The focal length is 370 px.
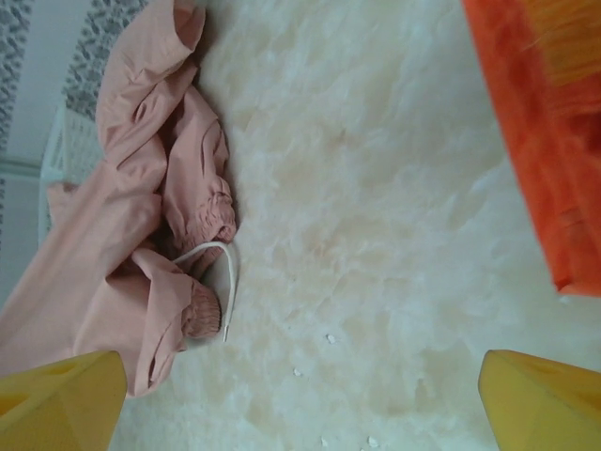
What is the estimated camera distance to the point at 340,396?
0.267 metres

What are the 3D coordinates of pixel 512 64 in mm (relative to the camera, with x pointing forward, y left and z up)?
(188, -109, 85)

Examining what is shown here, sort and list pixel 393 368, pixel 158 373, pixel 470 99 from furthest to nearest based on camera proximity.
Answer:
pixel 158 373, pixel 393 368, pixel 470 99

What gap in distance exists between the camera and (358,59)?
10.89 inches

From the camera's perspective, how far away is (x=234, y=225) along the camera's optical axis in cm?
38.1

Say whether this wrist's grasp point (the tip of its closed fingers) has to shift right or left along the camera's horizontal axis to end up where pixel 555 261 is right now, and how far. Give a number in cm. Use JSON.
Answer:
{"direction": "right", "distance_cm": 11.7}

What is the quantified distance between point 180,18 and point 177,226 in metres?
0.231

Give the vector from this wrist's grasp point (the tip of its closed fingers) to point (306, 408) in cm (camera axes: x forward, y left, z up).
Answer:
(19.8, -0.4, -10.6)

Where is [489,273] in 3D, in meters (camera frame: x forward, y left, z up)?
(0.196, -0.101, -0.024)

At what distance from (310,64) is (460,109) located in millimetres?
152

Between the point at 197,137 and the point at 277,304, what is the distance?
20.6 cm

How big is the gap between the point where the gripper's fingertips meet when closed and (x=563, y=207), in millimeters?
147

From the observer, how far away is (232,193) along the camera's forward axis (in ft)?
1.306

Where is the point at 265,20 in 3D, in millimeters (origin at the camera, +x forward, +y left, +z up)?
(374, 36, 213)

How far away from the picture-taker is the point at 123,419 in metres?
0.613

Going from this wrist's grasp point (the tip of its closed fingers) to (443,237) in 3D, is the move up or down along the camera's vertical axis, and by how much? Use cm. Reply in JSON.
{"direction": "up", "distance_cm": 3.1}

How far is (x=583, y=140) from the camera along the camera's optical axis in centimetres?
15.5

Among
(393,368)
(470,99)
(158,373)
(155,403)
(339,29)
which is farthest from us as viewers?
(155,403)

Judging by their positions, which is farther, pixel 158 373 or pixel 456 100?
pixel 158 373

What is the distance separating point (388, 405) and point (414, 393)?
0.89 inches

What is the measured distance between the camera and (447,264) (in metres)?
0.214

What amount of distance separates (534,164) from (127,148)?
421 mm

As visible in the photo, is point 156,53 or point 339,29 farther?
point 156,53

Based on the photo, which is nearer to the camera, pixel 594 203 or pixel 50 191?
pixel 594 203

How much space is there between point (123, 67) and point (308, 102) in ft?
0.869

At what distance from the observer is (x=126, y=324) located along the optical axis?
375mm

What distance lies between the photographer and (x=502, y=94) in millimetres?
194
